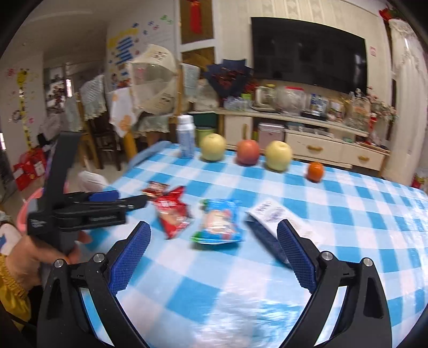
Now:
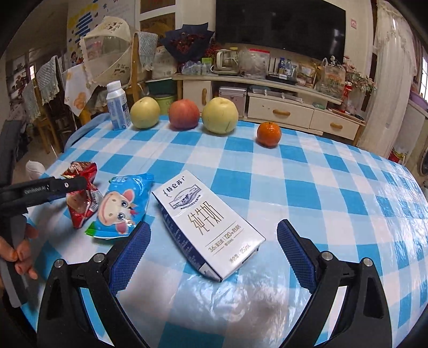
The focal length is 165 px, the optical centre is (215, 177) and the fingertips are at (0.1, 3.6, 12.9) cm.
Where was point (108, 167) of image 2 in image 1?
[190, 190]
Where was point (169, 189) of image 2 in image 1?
[261, 210]
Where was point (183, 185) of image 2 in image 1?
[271, 207]
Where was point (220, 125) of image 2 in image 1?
[280, 163]
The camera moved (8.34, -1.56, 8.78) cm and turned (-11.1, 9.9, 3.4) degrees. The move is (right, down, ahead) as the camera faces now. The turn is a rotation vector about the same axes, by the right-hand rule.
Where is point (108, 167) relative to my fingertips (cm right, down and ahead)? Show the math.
Match in image 1: (190, 190)
Lens distortion: too large to triangulate
Depth by eye ~ 26.7 cm
Right of the camera ~ -20.4 cm
Down from the camera ~ -1.9 cm
Offset = (right, down, depth) - fingertips = (-20.4, -1.9, 26.7) - (0.1, 3.6, 12.9) = (-20.5, -5.5, 13.8) cm
Would the fingertips close on that exact spot? no
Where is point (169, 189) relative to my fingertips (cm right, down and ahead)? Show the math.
Match in image 1: (261, 210)
Lens distortion: small
Without the rotation = (261, 210) rotated by (11.1, -9.9, -3.4) degrees = (232, 175)
Disparity in x = 232 - 169 = 63 px
Pixels from centre = 232 - 215 = 17 px
Depth = (focal length * move right - pixels from centre * move ahead) / disparity = (165 * 8.34 - 17 * 8.78) / 63 = (1376.1 - 149.26) / 63 = 1226.84 / 63 = 19.5 cm
Right of the camera = (x - centre x) * depth / focal length = (169 - 215) * 19.5 / 165 = -5.4 cm
Down from the camera = (y - centre y) * depth / focal length = (189 - 177) * 19.5 / 165 = 1.4 cm
Offset = (right, down, depth) - fingertips = (-5.4, 1.4, 19.5) - (0.1, 3.6, 12.9) = (-5.5, -2.2, 6.6) cm
Would the fingertips close on that exact spot? no
